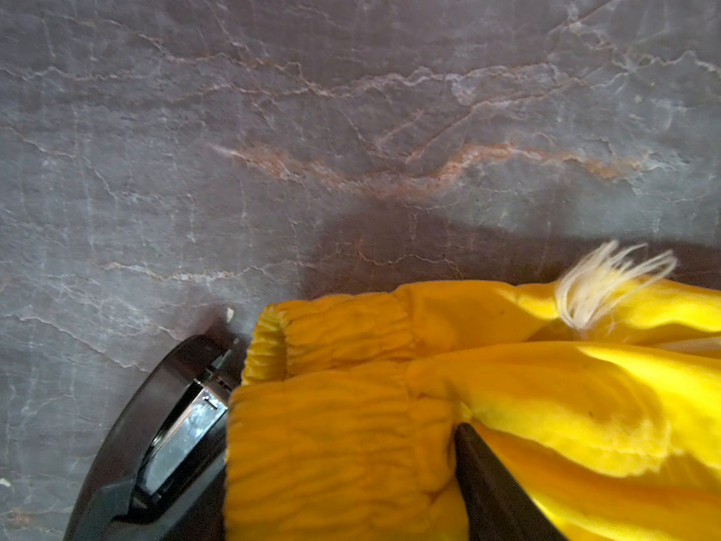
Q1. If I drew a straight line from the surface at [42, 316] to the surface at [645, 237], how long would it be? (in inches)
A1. ~10.6 inches

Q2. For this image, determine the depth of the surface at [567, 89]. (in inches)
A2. ~4.7 inches

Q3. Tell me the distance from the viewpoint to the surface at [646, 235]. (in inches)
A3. ~5.1 inches

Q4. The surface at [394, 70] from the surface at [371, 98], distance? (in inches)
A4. ~0.5 inches

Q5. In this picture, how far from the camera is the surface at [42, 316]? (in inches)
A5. ~5.5 inches

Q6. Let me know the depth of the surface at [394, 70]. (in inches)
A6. ~4.7 inches

